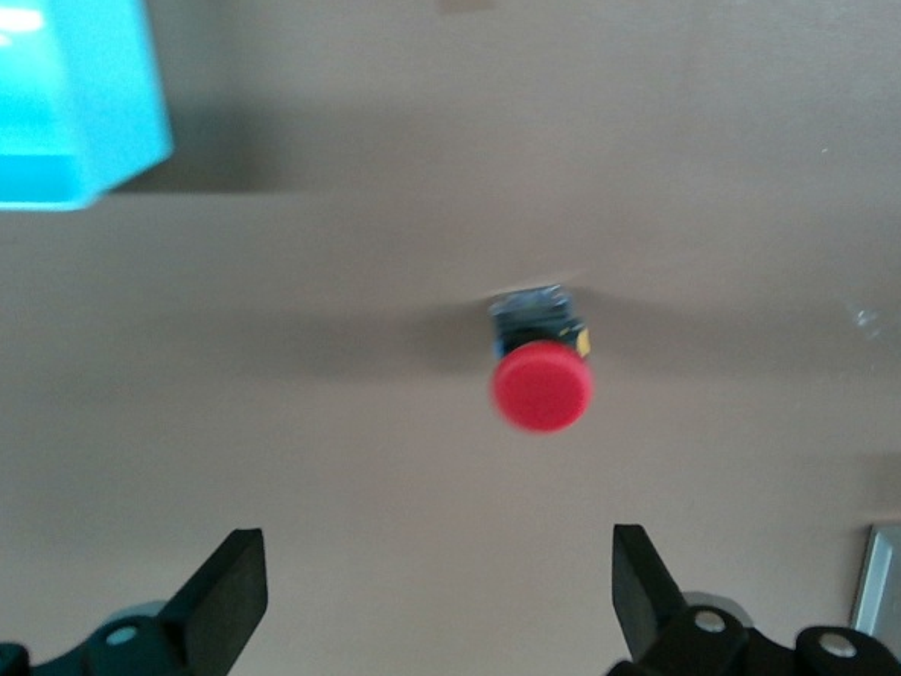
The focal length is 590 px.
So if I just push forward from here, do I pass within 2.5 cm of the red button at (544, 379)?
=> no
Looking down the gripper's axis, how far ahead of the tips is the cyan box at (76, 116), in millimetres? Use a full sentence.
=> For the fingertips to be even with the cyan box at (76, 116), the arm must advance 50 mm.
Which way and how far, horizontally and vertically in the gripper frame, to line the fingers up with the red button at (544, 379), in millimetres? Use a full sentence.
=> Aligning the claw with the red button at (544, 379) in the gripper's own frame takes 35 mm right and 32 mm up.
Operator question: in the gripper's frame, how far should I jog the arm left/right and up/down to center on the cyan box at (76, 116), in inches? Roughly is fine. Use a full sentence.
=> To center the cyan box at (76, 116) on the tool axis, the gripper moves 5 in left and 5 in up.
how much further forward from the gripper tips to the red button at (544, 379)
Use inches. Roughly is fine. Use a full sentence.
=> The fingertips would draw even with the red button at (544, 379) after a forward move of 3 in.
